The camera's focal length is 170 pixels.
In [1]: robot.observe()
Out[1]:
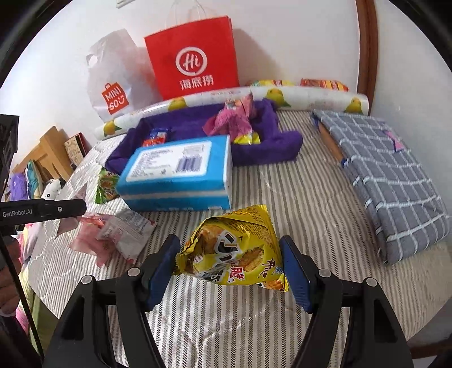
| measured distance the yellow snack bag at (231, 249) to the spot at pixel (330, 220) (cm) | 16 |
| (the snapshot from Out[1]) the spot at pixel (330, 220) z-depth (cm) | 19 |
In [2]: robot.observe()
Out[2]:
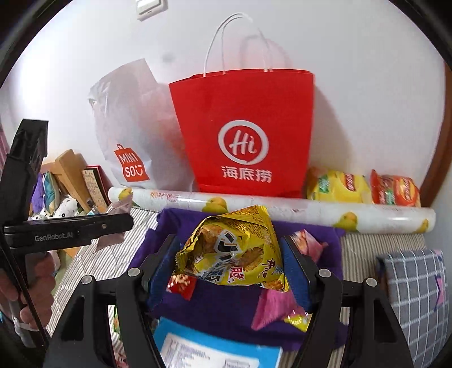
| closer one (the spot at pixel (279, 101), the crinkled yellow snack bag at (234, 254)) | crinkled yellow snack bag at (234, 254) |
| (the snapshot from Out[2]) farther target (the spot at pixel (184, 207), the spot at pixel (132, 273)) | spot at pixel (184, 207) |
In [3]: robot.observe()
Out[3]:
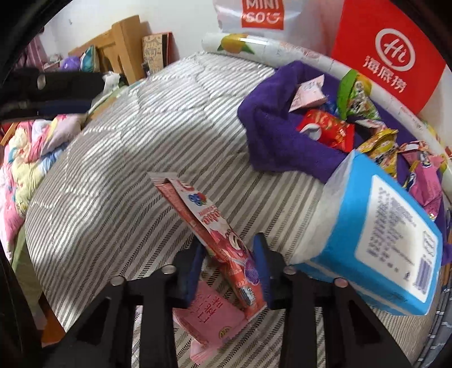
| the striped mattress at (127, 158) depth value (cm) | 17 |
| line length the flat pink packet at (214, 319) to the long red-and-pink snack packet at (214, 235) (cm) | 6 |
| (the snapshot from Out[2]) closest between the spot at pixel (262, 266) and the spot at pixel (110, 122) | spot at pixel (262, 266) |
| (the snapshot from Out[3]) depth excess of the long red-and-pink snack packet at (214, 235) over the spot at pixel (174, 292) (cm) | 4 |
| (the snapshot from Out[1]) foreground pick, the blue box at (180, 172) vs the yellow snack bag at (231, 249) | yellow snack bag |
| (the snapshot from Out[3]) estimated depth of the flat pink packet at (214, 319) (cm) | 9 |
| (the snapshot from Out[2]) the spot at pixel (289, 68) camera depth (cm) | 27 |
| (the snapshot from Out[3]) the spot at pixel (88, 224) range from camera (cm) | 13 |
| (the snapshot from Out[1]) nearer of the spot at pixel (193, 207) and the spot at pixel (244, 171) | spot at pixel (193, 207) |
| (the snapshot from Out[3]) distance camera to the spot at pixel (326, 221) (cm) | 10 |
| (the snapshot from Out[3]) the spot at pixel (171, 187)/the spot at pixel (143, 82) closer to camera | spot at pixel (171, 187) |
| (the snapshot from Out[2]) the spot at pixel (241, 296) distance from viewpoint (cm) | 24 |
